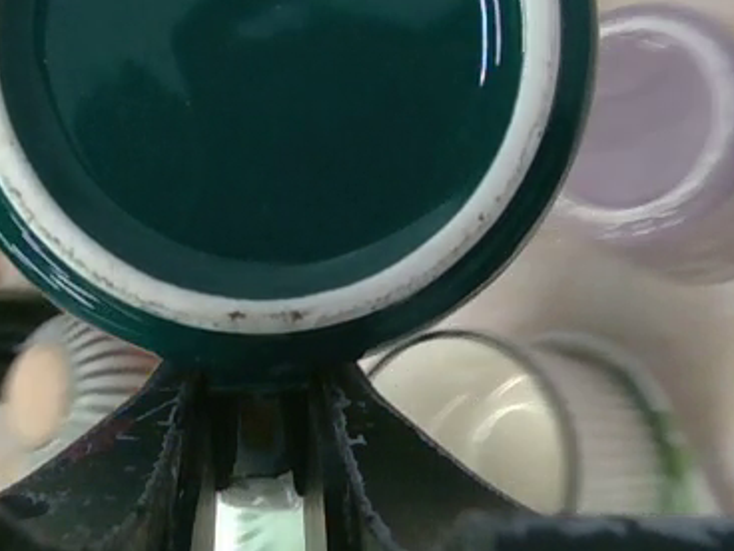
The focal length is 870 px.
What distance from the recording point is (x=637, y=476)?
1.047 feet

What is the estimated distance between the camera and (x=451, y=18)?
0.331 feet

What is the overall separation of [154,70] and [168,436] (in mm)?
41

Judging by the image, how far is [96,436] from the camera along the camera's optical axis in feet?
0.303

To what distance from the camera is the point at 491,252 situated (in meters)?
0.107

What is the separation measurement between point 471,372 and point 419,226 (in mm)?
205

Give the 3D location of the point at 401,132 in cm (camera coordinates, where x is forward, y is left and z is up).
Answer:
(10.2, -0.4, 1.7)

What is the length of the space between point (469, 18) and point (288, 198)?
3.0 centimetres

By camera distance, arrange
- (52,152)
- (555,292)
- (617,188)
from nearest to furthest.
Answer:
(52,152) → (617,188) → (555,292)

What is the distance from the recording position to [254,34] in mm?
98

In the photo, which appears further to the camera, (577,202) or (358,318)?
(577,202)

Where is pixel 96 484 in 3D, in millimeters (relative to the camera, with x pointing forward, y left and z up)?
(79, 25, -19)

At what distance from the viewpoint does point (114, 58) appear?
9.7 centimetres

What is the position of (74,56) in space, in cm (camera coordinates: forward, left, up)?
(9.7, 3.4, 2.6)

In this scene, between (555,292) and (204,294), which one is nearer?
(204,294)

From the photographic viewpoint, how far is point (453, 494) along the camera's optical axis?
0.080m

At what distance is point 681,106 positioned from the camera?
11.01 inches

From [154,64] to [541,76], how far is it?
0.148 feet

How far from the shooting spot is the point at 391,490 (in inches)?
3.14

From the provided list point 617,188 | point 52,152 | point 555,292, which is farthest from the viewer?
point 555,292
